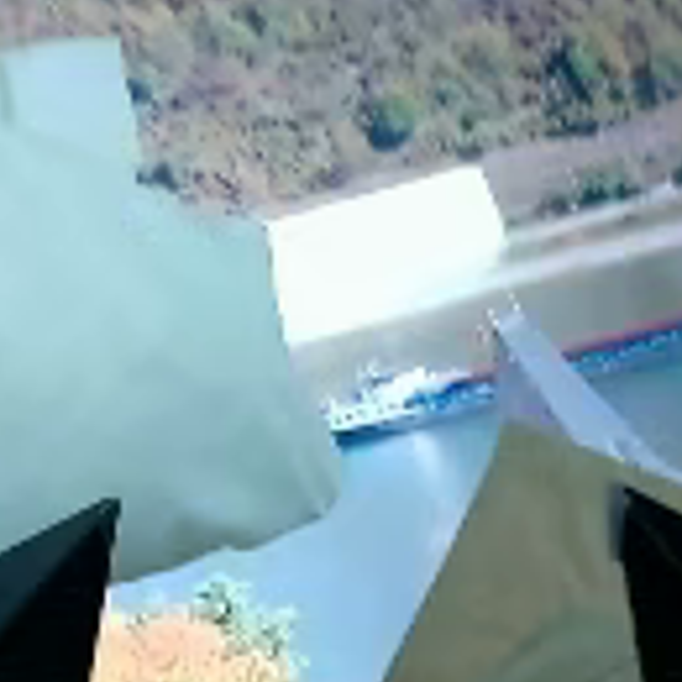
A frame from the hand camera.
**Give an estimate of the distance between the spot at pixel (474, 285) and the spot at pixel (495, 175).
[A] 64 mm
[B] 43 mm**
A

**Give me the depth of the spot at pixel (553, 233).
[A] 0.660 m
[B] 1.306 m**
A

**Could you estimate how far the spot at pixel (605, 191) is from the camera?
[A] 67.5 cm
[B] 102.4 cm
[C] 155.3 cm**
A

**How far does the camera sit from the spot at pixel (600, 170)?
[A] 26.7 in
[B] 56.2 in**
A

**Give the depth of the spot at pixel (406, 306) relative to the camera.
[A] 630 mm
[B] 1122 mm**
A

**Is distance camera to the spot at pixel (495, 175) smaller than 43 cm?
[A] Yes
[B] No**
B

